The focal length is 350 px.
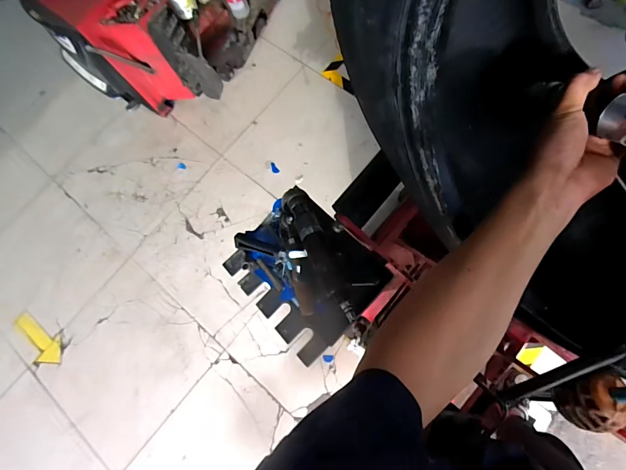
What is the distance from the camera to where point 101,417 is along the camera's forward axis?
4.718 ft

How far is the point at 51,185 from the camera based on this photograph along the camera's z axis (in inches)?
67.83

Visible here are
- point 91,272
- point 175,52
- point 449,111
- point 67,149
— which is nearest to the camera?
point 449,111

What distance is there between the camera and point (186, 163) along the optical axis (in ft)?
5.322

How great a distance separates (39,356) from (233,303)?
2.730ft

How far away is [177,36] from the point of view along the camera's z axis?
135.5 centimetres

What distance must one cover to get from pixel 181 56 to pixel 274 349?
1234 mm

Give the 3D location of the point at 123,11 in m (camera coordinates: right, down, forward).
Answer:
(-0.662, -0.785, 1.240)

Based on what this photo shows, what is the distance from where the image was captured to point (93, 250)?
158.8 cm

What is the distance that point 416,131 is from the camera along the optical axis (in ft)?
1.031

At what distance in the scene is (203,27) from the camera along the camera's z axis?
1.462 m

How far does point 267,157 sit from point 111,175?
2.529 ft

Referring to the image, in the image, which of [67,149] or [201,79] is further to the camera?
[67,149]

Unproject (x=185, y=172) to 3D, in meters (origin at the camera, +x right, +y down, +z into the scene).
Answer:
(-0.583, -0.288, 1.624)

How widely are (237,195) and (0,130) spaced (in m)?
1.278

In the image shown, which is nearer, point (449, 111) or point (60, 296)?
point (449, 111)

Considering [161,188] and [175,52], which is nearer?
[175,52]

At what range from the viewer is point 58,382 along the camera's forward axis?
1483mm

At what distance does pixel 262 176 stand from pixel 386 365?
53.26 inches

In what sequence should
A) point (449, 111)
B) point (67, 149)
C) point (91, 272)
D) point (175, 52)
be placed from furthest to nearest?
point (67, 149) → point (91, 272) → point (175, 52) → point (449, 111)

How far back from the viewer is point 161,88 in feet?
5.265

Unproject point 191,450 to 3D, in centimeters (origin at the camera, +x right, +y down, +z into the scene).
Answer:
(-47.5, 84.6, 142.0)

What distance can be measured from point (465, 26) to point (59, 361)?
1.834 m
